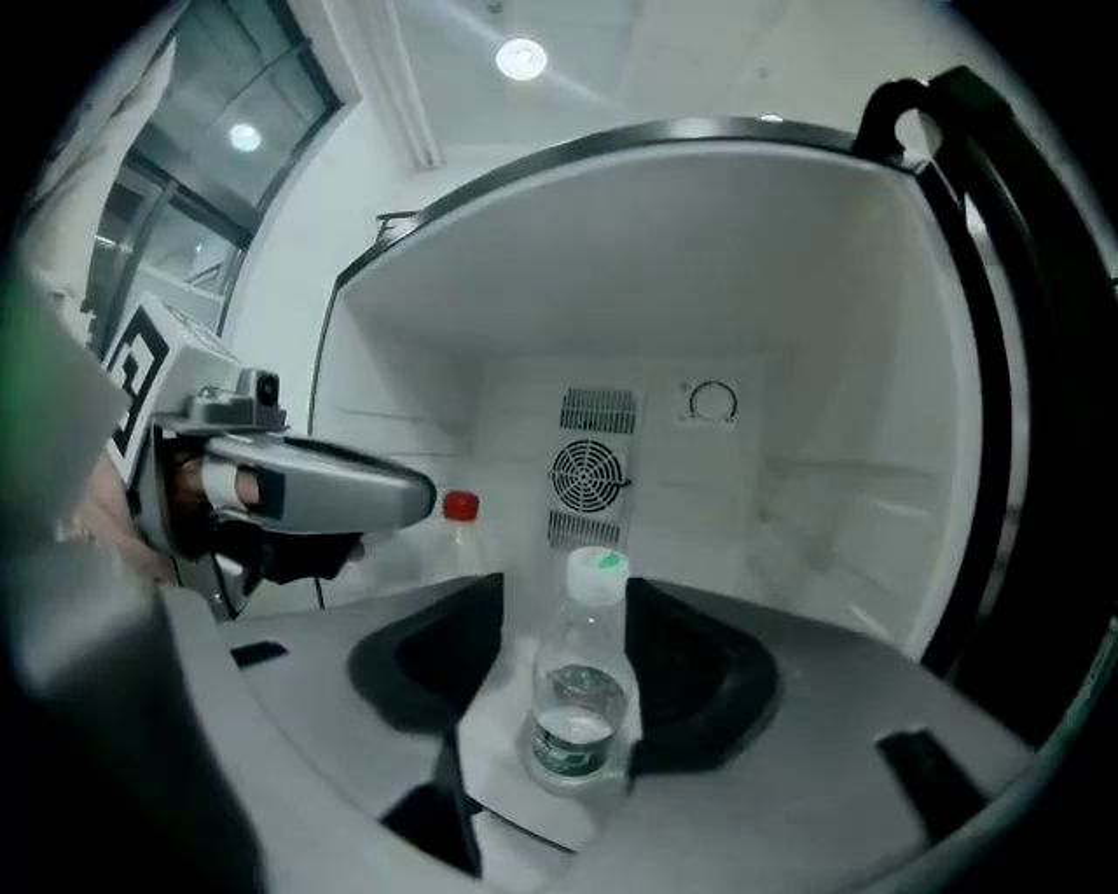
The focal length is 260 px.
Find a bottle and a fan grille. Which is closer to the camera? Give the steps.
Bottle: pixel (456, 554), depth ≈ 20.7 cm
Fan grille: pixel (587, 479), depth ≈ 28.6 cm
Comparison: 20.7 < 28.6
Closer to the camera: bottle
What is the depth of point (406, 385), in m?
0.264
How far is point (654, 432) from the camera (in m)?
0.261
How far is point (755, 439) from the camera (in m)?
0.214
